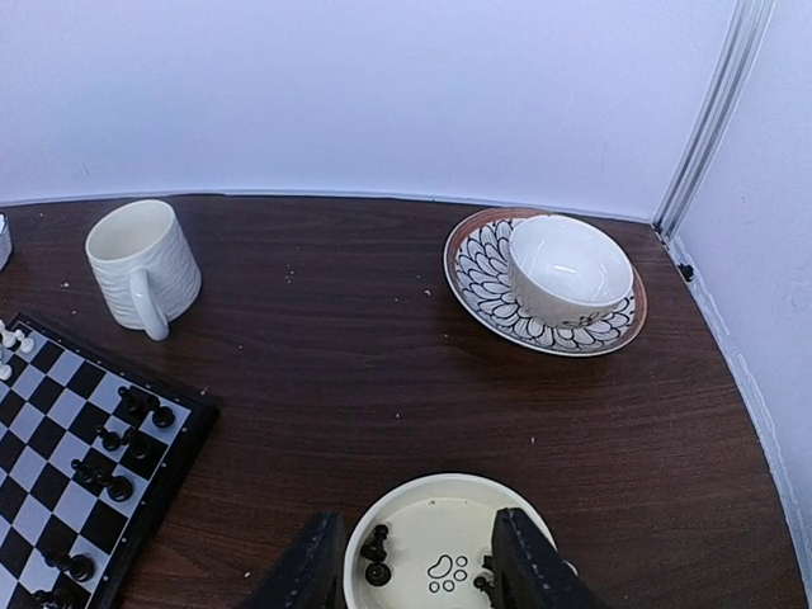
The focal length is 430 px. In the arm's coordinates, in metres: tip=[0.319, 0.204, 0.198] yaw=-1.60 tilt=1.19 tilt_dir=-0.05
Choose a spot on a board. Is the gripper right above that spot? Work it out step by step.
Board: at (60, 392)
Spot straight below the gripper: (404, 597)
Error right in the image ~ -0.297 m
Error up in the image ~ 0.113 m
Image right, in the arm's axes = (cos(yaw), sin(yaw)) = (cos(-1.60), sin(-1.60)) = (-0.029, -1.000)
Image up, in the arm's axes = (-sin(yaw), cos(yaw)) = (1.000, -0.029)
Move = error right * image right + error up * image up = -0.297 * (-0.029, -1.000) + 0.113 * (1.000, -0.029) = (0.122, 0.294) m
Target = tip + move = (0.319, 0.204) + (0.122, 0.294) = (0.441, 0.498) m
Distance to move = sqrt(0.122**2 + 0.294**2) = 0.318 m
Lined up (within 0.02 m)? 0.318 >= 0.02, so no
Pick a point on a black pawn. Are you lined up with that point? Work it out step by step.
Black pawn: at (111, 440)
Spot straight below the gripper: (404, 597)
Error right in the image ~ -0.219 m
Error up in the image ~ 0.079 m
Image right, in the arm's axes = (cos(yaw), sin(yaw)) = (cos(-1.60), sin(-1.60)) = (-0.029, -1.000)
Image up, in the arm's axes = (-sin(yaw), cos(yaw)) = (1.000, -0.029)
Move = error right * image right + error up * image up = -0.219 * (-0.029, -1.000) + 0.079 * (1.000, -0.029) = (0.085, 0.217) m
Target = tip + move = (0.319, 0.204) + (0.085, 0.217) = (0.404, 0.421) m
Distance to move = sqrt(0.085**2 + 0.217**2) = 0.233 m
Lined up (within 0.02 m)? 0.233 >= 0.02, so no
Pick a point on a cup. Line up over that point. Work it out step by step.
Cup: at (122, 248)
Spot straight below the gripper: (404, 597)
Error right in the image ~ -0.280 m
Error up in the image ~ 0.258 m
Image right, in the arm's axes = (cos(yaw), sin(yaw)) = (cos(-1.60), sin(-1.60)) = (-0.029, -1.000)
Image up, in the arm's axes = (-sin(yaw), cos(yaw)) = (1.000, -0.029)
Move = error right * image right + error up * image up = -0.280 * (-0.029, -1.000) + 0.258 * (1.000, -0.029) = (0.266, 0.273) m
Target = tip + move = (0.319, 0.204) + (0.266, 0.273) = (0.585, 0.477) m
Distance to move = sqrt(0.266**2 + 0.273**2) = 0.381 m
Already lined up (within 0.02 m)? 0.381 >= 0.02, so no
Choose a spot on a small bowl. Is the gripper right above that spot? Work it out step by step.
Small bowl: at (571, 273)
Spot straight below the gripper: (404, 597)
Error right in the image ~ 0.156 m
Error up in the image ~ 0.269 m
Image right, in the arm's axes = (cos(yaw), sin(yaw)) = (cos(-1.60), sin(-1.60)) = (-0.029, -1.000)
Image up, in the arm's axes = (-sin(yaw), cos(yaw)) = (1.000, -0.029)
Move = error right * image right + error up * image up = 0.156 * (-0.029, -1.000) + 0.269 * (1.000, -0.029) = (0.264, -0.164) m
Target = tip + move = (0.319, 0.204) + (0.264, -0.164) = (0.583, 0.040) m
Distance to move = sqrt(0.264**2 + (-0.164)**2) = 0.311 m
Lined up (within 0.02 m)? 0.311 >= 0.02, so no
